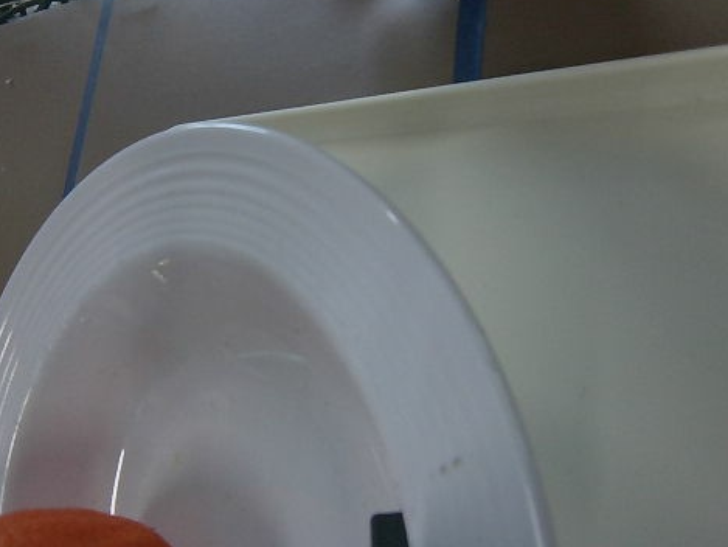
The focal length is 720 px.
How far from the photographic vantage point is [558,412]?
0.205 metres

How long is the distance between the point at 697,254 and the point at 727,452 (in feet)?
0.171

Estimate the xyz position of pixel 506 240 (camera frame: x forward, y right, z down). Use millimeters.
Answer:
(227, 45, -10)

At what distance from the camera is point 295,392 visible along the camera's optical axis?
17.4 cm

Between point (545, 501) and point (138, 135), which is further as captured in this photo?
point (138, 135)

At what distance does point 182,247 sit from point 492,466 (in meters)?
0.098

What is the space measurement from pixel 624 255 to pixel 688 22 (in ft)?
0.230

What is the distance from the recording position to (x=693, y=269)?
192mm

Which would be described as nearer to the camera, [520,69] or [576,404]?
[576,404]

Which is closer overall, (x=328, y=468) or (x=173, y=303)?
(x=328, y=468)

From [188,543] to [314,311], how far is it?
0.090m

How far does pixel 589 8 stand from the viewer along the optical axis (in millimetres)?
230

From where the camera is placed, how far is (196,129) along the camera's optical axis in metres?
0.175

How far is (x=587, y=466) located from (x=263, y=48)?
22.4 cm

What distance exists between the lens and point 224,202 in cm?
16.7

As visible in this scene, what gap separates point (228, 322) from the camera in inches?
7.09

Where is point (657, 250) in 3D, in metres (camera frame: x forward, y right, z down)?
(0.199, 0.081, -0.006)

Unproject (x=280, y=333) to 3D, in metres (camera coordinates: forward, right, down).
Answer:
(0.169, -0.020, 0.014)

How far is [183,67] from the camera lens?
357mm

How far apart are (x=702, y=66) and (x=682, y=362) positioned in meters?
0.082

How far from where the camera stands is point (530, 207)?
0.225m

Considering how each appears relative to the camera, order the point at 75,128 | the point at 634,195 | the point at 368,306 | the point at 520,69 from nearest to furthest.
the point at 368,306 < the point at 634,195 < the point at 520,69 < the point at 75,128

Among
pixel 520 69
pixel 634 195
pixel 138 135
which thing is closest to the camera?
pixel 634 195
